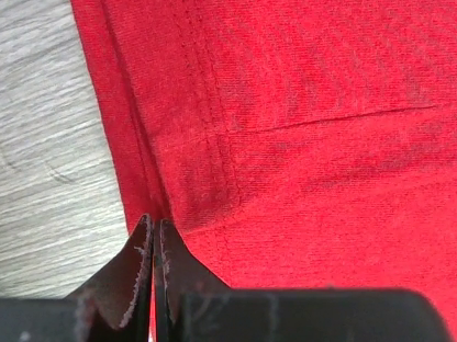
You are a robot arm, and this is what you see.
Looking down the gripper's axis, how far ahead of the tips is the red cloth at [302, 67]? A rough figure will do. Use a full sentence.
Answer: The forward distance from the fingertips along the gripper's axis to the red cloth at [302, 67] is 1in.
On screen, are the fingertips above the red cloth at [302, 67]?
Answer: No.
